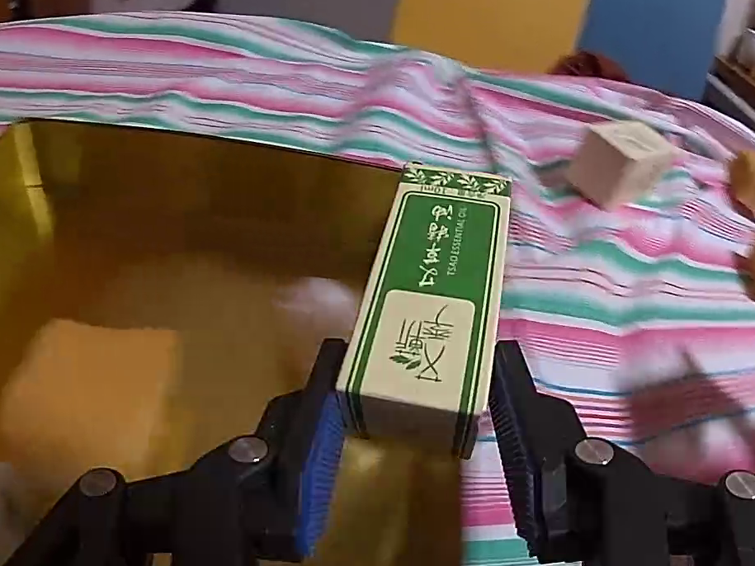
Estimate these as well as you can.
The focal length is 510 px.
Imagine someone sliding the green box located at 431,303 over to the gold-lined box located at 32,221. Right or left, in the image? left
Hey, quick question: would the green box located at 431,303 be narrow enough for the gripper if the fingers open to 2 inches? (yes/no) Yes
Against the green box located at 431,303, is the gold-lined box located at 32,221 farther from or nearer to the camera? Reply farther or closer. farther
